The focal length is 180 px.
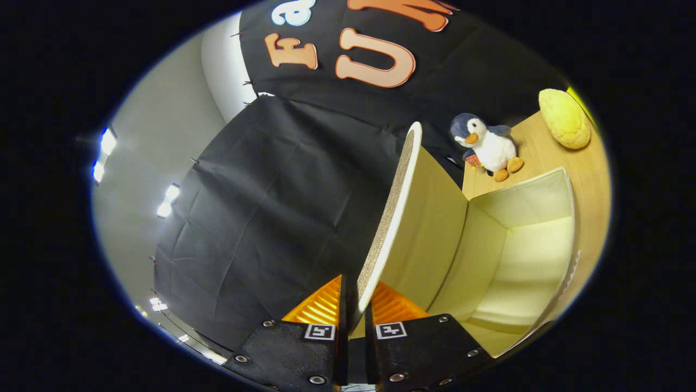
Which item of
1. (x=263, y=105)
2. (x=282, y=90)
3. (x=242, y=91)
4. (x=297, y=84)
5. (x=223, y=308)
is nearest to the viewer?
(x=223, y=308)

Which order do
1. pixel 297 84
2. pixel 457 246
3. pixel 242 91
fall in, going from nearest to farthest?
pixel 457 246
pixel 297 84
pixel 242 91

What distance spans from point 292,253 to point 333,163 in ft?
1.73

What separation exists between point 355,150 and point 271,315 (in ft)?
3.40

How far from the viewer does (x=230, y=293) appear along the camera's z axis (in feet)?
2.04

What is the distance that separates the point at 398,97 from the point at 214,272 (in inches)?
51.81

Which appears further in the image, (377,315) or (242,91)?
(242,91)

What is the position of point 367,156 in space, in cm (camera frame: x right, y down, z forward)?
(6.8, -27.4, 88.0)

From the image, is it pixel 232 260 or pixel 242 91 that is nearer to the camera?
pixel 232 260

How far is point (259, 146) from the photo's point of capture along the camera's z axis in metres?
0.88

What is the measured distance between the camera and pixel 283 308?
637 mm

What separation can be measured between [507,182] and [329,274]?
0.76 meters

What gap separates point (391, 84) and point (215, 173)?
106.0 centimetres

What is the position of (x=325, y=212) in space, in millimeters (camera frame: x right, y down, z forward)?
(-128, 44, 798)

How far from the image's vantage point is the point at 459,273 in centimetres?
21.2

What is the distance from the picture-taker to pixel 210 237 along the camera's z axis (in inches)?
27.57

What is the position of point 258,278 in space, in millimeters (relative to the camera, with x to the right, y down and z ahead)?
(-440, 396, 672)

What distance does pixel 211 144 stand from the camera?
86.2cm

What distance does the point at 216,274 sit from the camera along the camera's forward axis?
2.111 feet

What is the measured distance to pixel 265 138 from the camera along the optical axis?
0.90 m

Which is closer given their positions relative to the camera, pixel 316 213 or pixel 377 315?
pixel 377 315

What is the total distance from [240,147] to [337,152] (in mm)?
603

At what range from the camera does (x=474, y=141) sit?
0.34 m
